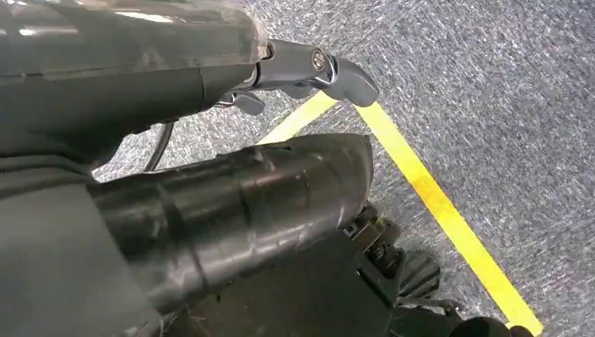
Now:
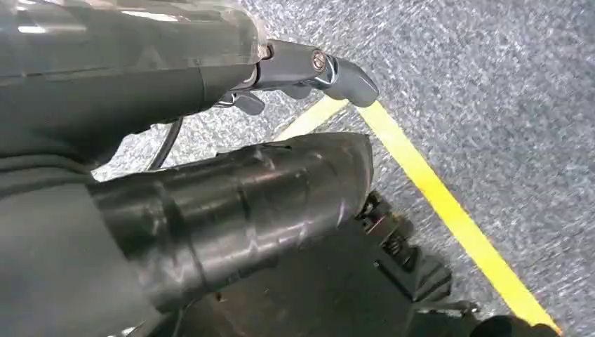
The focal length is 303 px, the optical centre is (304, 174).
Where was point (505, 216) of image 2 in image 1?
[495, 214]
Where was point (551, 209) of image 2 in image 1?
[539, 208]
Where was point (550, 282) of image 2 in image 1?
[535, 278]
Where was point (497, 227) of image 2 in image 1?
[486, 224]
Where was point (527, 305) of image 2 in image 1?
[512, 301]
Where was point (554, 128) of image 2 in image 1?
[547, 127]
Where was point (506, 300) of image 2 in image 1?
[492, 295]
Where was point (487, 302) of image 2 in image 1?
[473, 296]
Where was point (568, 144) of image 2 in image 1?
[559, 144]
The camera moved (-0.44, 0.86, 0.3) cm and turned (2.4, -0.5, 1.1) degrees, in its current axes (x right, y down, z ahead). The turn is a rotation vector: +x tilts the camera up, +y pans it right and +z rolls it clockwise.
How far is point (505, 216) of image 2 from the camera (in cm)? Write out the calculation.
Match in image 1: (495, 214)
Lens distortion: small
With the camera's turn undone = (495, 214) rotated by (-2.4, 0.5, -1.1) degrees = (501, 223)
Shift in y = 223 - 216 = 7 px, too small to triangulate
Depth: about 35.9 cm
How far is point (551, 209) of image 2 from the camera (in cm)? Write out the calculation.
Match in image 1: (539, 208)
Lens distortion: small
With the camera's turn undone = (539, 208) rotated by (-2.4, 0.5, -1.1) degrees = (545, 217)
Shift in y = 217 - 209 = 8 px, too small to triangulate
Depth: about 34.8 cm
